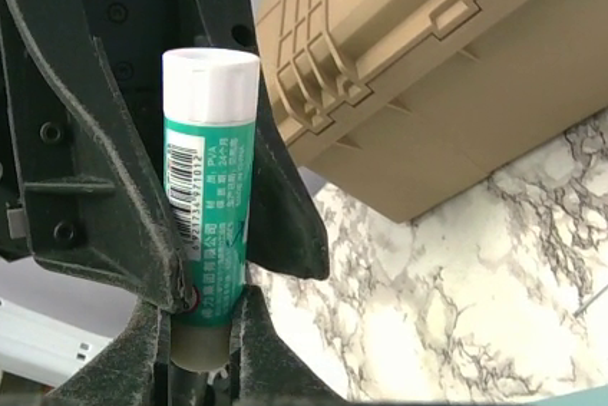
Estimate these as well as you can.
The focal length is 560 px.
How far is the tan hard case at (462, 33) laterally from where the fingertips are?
16.0 cm right

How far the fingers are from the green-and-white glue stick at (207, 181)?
About 4.4 cm

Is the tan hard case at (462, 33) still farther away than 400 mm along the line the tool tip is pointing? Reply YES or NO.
NO

